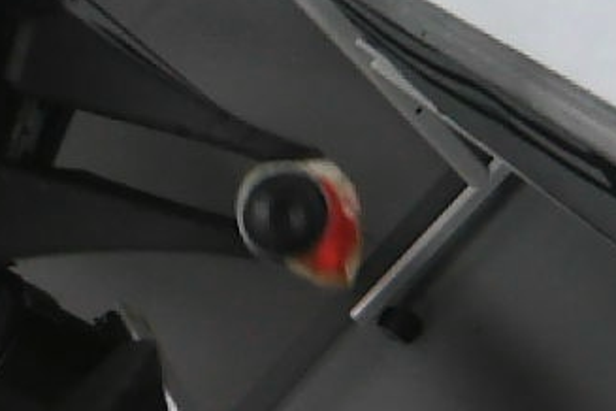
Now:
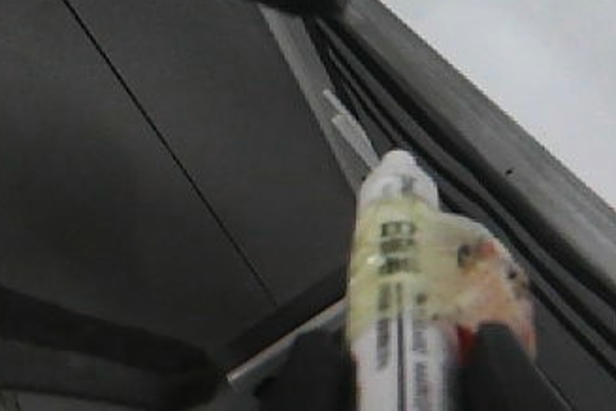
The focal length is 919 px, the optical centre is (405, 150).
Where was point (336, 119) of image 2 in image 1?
[374, 64]
